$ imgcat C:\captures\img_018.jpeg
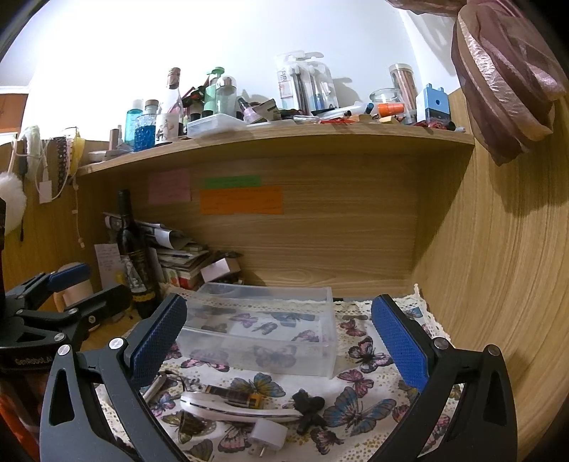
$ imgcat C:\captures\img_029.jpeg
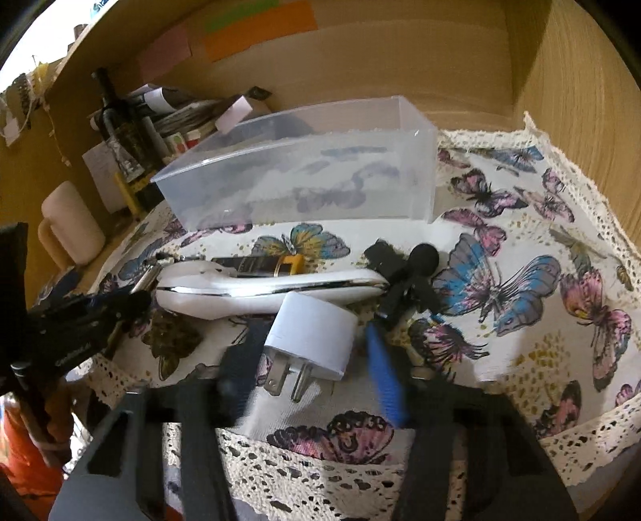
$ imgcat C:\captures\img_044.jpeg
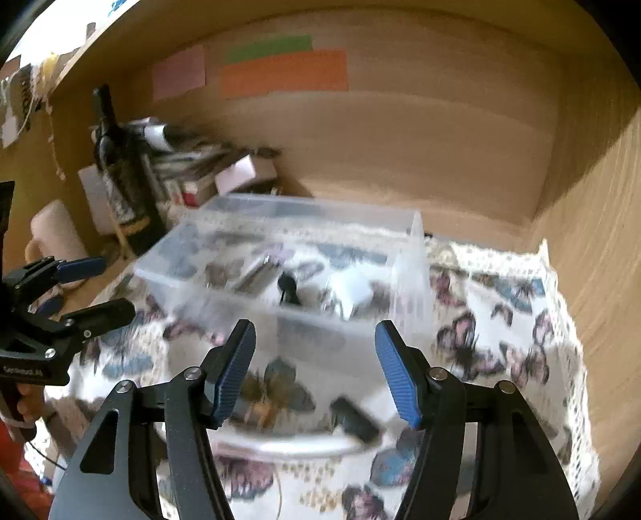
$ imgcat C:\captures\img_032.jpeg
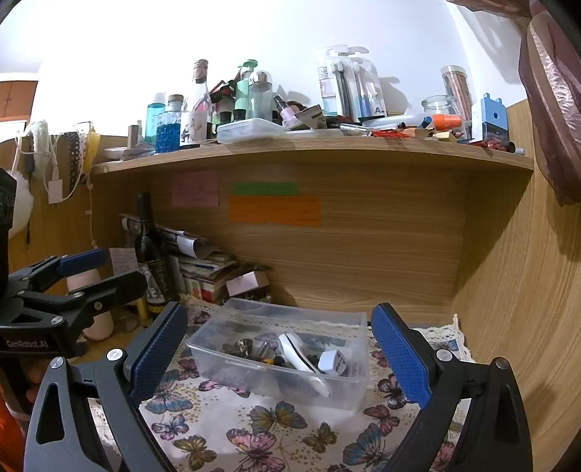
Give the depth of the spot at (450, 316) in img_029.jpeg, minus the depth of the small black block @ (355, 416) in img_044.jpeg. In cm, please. -4.0 centimeters.
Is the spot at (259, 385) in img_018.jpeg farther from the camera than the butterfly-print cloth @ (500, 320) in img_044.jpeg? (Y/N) Y.
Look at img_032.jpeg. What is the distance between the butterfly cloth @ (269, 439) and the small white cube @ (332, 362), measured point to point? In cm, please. 14.7 centimeters.
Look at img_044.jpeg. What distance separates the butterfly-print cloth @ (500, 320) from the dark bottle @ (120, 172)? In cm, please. 51.7 centimeters.
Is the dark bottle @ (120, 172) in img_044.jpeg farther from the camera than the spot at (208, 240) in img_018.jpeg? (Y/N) N.
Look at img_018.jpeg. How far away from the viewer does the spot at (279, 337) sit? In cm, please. 37.4 centimeters.
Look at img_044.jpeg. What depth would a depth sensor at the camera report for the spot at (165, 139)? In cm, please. 27.2 centimeters.
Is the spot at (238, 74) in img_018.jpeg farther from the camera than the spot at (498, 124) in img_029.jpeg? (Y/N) Y.
